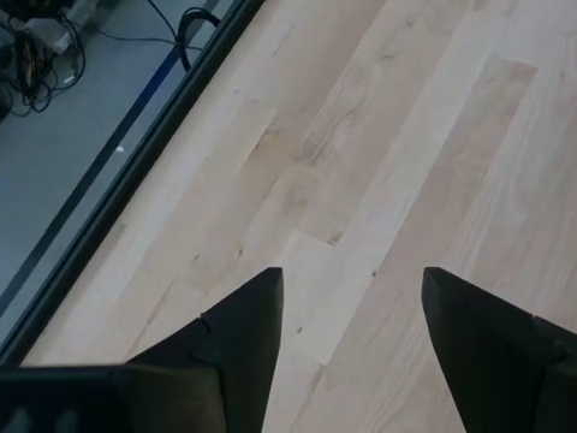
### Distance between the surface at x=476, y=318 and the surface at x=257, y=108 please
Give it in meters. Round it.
0.42m.

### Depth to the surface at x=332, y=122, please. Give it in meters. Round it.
0.42m.

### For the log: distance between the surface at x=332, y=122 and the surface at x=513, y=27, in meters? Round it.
0.21m.

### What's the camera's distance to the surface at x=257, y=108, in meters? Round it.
0.46m.

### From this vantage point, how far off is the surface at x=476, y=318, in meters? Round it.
0.07m.

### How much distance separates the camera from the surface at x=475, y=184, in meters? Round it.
0.35m.

